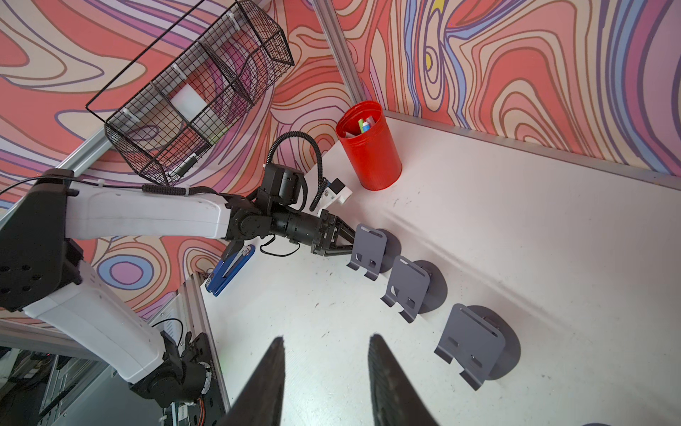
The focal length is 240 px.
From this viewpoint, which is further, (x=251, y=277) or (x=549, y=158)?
(x=251, y=277)

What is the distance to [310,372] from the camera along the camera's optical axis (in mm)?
417

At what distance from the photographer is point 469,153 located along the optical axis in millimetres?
512

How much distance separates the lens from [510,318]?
333mm

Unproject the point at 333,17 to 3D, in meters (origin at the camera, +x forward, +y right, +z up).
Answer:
(0.646, 0.014, 0.492)

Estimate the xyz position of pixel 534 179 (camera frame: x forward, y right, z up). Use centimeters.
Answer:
(42.0, 36.4, 5.5)

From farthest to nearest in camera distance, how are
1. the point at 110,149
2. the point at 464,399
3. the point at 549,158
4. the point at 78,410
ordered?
the point at 78,410, the point at 110,149, the point at 549,158, the point at 464,399

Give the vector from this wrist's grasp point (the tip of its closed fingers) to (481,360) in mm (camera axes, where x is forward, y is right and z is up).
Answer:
(188, 181, -114)

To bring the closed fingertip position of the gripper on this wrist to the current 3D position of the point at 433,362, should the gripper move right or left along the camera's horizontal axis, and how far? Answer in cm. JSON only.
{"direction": "right", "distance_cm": 15.2}

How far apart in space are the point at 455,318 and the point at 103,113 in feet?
2.307

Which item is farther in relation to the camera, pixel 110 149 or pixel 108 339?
pixel 110 149

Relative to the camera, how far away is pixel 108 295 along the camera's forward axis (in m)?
0.337

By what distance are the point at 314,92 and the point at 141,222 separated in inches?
22.44

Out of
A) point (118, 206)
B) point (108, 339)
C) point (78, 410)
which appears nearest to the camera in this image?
point (118, 206)

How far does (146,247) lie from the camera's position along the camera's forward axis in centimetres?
63.7

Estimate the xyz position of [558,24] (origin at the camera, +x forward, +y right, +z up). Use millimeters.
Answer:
(336, 324, 247)

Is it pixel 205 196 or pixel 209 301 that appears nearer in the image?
pixel 205 196

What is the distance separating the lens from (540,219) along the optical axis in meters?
0.382

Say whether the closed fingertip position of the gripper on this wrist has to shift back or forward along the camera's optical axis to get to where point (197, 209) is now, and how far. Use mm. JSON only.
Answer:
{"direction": "forward", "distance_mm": 260}

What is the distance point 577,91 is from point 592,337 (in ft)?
1.091

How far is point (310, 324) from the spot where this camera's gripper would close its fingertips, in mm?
403

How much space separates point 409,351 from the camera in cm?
36.7

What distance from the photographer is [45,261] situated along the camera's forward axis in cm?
25.2

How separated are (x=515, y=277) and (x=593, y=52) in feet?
1.011

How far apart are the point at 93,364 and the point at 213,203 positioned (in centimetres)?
73.0

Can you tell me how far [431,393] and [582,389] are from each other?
165mm

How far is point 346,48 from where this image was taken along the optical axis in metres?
0.695
